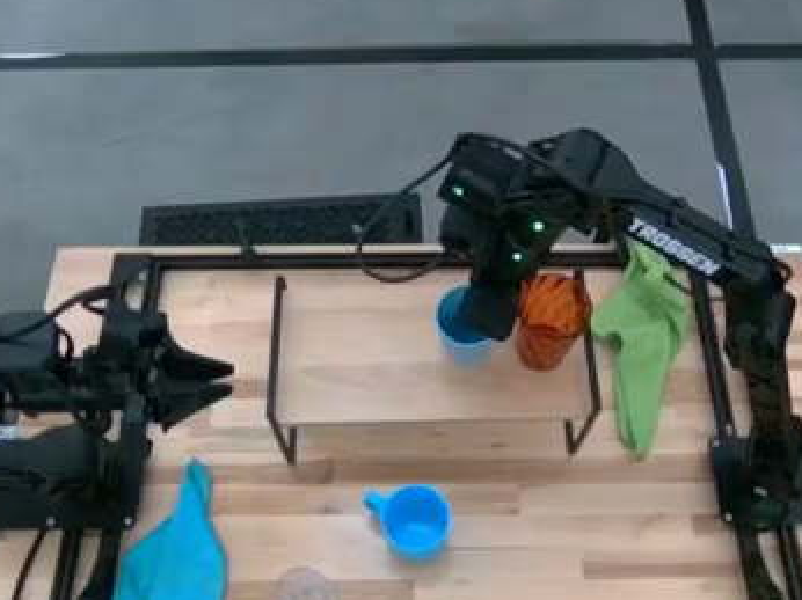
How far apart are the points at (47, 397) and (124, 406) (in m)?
0.10
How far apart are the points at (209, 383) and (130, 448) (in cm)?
10.1
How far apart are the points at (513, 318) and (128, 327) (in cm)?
38.5
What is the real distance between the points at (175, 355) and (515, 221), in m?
0.38
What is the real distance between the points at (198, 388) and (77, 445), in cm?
27.2
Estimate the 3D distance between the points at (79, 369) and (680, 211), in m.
0.59
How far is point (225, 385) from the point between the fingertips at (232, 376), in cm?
2.3
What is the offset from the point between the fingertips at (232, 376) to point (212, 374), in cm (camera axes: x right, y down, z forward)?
-2.6, -0.2, 1.4
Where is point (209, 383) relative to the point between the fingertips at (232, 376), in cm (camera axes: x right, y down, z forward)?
-1.7, 0.7, -2.6
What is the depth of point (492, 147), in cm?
69.6
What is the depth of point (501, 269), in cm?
79.6
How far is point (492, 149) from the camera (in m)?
0.69
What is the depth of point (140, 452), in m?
0.70
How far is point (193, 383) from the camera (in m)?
0.74
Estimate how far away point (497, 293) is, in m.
0.78
